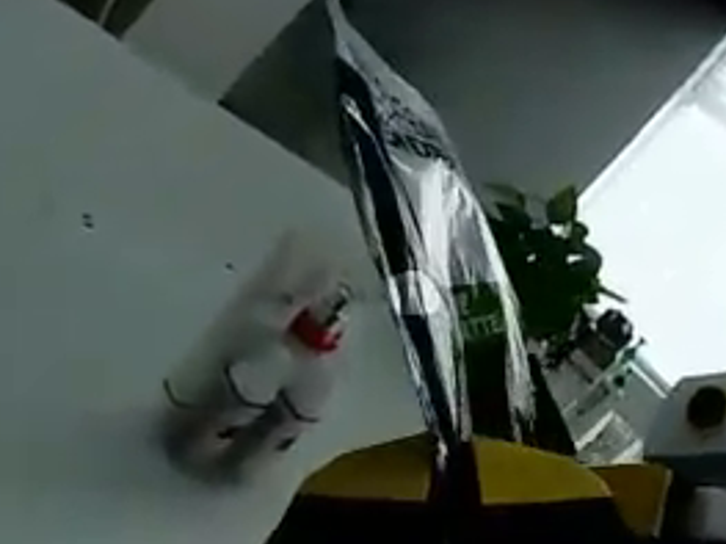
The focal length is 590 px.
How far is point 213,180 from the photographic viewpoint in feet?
2.745

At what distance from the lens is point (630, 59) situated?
8.333ft

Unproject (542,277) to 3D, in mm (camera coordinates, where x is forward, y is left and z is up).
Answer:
(1087, -342, -16)

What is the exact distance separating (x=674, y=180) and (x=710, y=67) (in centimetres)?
62.6

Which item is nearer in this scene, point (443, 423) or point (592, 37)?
point (443, 423)

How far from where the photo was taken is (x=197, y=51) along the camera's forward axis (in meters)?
2.700

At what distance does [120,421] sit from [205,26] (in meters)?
2.668

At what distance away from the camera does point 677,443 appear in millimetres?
250

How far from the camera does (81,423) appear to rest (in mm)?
333

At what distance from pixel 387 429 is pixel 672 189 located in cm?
226.8

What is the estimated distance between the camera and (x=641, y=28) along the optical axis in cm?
253.4

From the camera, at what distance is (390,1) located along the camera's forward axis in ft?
10.994

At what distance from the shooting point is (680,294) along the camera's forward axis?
2271mm

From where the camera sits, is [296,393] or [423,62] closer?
[296,393]

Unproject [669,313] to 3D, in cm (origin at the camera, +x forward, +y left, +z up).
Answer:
(228.5, -130.7, -21.9)

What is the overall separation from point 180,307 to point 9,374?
22.4 centimetres

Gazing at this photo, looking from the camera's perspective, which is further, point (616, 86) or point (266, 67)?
point (266, 67)
